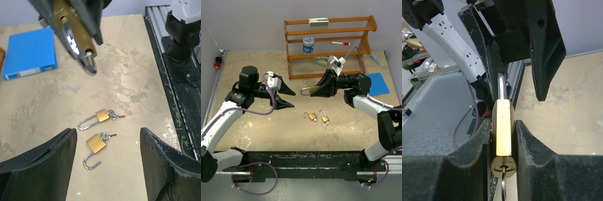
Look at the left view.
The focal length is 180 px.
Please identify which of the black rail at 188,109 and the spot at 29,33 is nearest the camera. The black rail at 188,109 is closer.
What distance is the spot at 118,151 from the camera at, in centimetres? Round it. The spot at 118,151 sits about 41 centimetres away.
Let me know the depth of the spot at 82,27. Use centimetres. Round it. 15 centimetres or so.
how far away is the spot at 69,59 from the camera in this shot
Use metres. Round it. About 0.60 metres.
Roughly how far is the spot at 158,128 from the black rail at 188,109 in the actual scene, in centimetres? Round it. The distance is about 9 centimetres.
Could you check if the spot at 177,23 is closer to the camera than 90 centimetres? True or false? true
